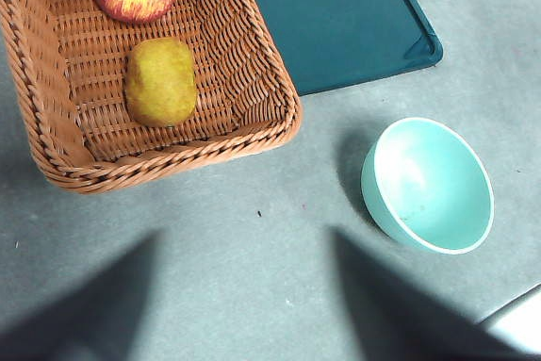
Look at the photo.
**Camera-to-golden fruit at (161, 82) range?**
Around 31.5 cm.

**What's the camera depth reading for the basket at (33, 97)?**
Around 27.4 cm.

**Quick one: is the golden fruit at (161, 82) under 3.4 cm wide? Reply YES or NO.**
NO.

